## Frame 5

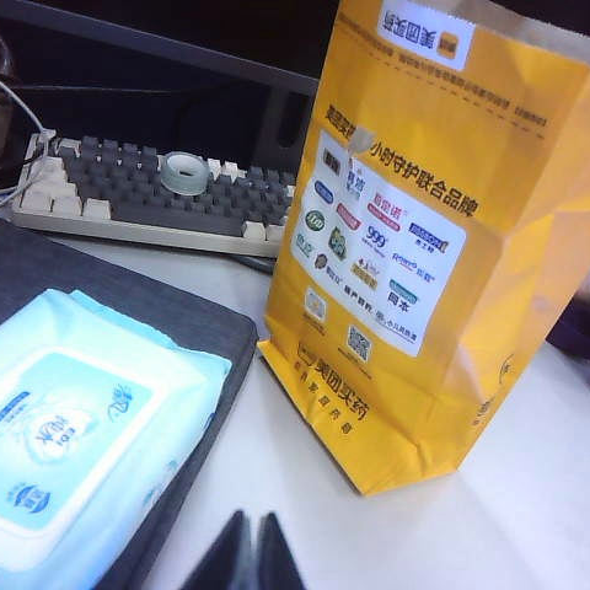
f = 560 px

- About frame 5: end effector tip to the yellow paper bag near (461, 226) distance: 8 inches
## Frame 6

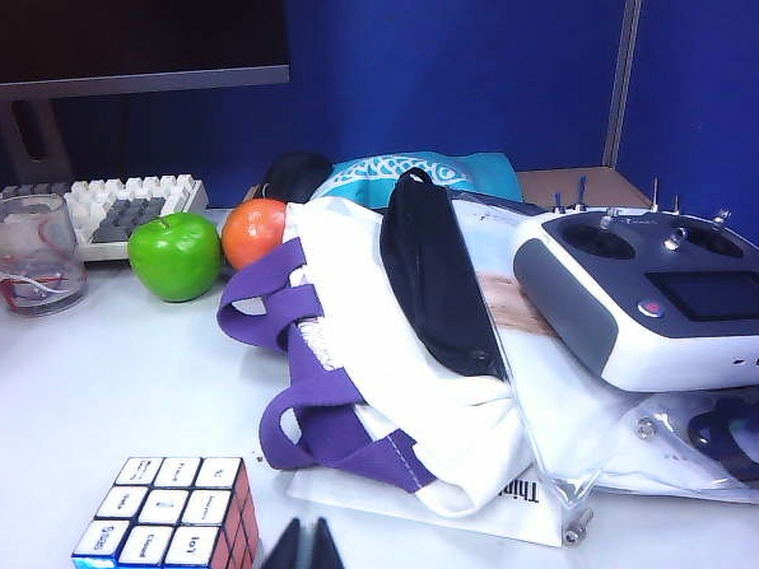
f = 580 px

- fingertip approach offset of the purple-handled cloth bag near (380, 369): 8 inches
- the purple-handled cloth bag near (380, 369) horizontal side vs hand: right
